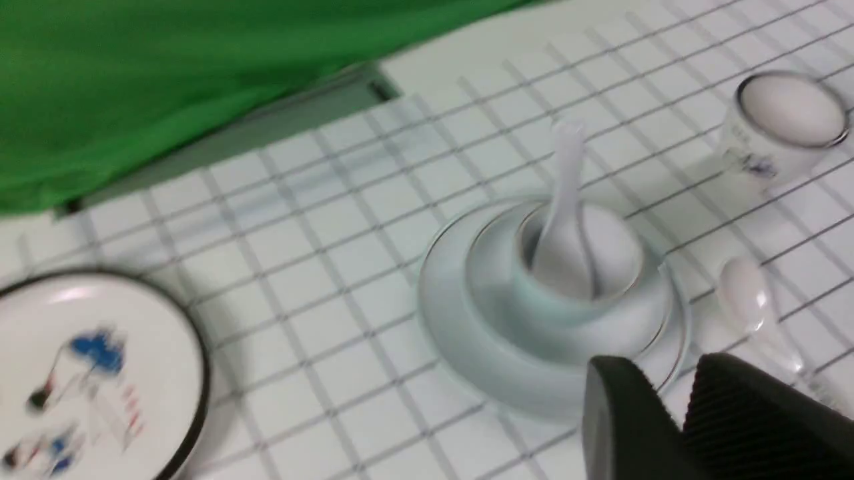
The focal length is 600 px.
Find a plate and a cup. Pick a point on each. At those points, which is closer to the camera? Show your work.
Plate: pixel (105, 369), depth ≈ 39.1 cm
Cup: pixel (787, 119), depth ≈ 44.3 cm
Comparison: 39.1 < 44.3
Closer to the camera: plate
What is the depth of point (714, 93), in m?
0.535
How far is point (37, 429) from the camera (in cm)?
37.1
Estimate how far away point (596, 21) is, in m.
0.583
